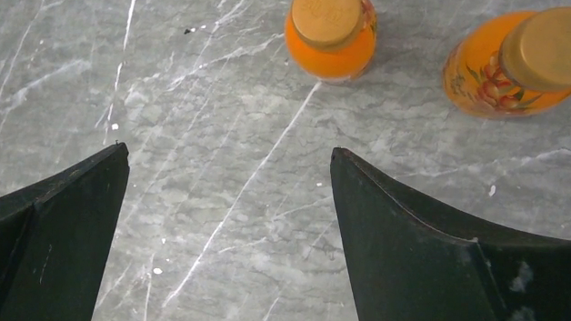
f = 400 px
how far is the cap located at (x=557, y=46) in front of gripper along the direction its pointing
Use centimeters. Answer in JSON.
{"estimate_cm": 6.1}
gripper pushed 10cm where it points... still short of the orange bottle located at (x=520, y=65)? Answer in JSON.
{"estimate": false}
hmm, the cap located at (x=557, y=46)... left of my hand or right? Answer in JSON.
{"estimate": "right"}
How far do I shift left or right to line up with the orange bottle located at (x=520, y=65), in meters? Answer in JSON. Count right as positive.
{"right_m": 0.144}
